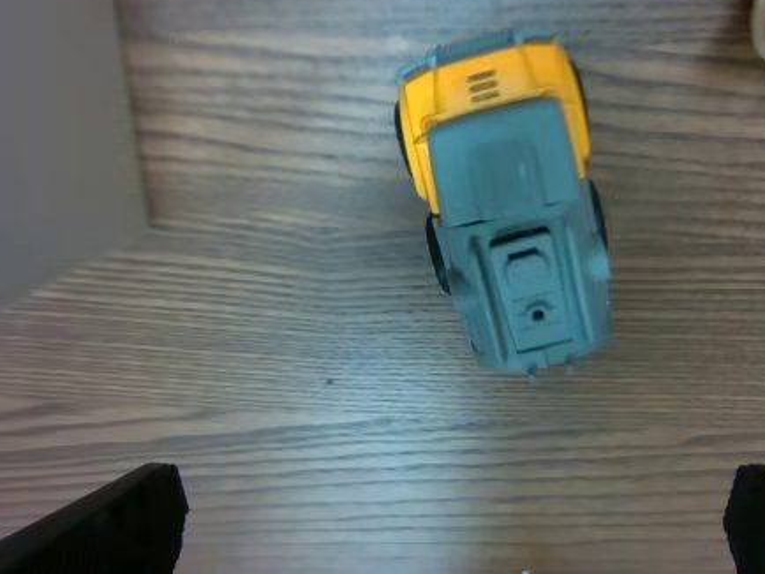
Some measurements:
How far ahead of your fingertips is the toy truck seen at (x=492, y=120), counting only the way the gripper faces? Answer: Approximately 8.8 cm.
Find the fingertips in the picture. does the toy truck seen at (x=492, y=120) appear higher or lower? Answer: Higher.
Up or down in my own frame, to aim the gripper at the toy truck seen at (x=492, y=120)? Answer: Up.
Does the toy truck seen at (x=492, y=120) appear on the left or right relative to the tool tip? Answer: Right.
